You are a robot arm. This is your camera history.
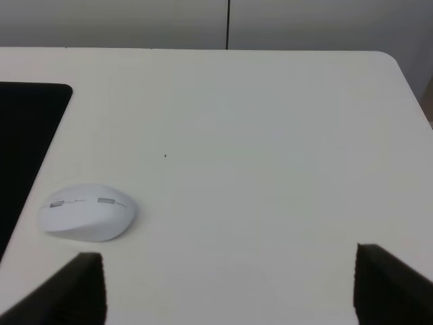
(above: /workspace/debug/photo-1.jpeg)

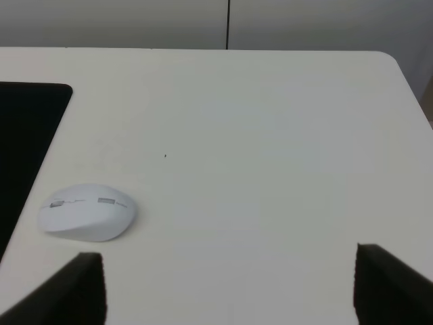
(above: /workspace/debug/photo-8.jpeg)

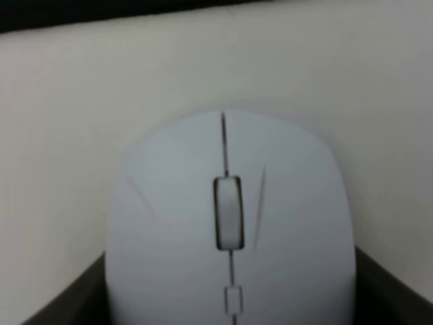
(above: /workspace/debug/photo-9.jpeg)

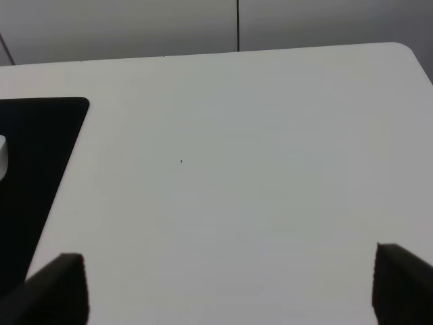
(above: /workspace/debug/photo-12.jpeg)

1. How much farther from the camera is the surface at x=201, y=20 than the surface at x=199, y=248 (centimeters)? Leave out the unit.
30.9
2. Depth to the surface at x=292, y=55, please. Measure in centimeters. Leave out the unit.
64.5
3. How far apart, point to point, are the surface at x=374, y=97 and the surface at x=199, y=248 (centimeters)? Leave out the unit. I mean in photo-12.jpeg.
32.4
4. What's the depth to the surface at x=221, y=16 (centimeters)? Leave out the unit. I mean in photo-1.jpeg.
71.9
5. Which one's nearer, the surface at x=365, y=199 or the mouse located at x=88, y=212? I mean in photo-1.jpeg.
mouse located at x=88, y=212
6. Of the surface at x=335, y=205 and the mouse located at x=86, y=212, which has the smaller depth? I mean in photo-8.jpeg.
mouse located at x=86, y=212
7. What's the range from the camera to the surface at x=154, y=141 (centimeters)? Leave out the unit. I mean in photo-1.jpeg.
51.7
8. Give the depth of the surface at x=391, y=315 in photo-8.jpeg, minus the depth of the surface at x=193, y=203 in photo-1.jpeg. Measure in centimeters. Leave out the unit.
-35.2
